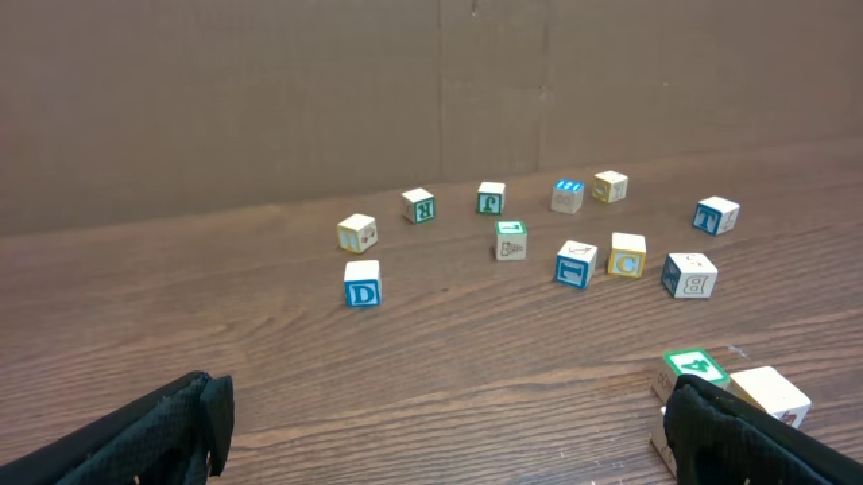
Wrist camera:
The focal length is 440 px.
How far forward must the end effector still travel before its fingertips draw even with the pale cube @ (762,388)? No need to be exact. about 125 mm
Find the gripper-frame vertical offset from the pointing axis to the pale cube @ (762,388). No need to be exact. down by 121 mm
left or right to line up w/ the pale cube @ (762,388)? right
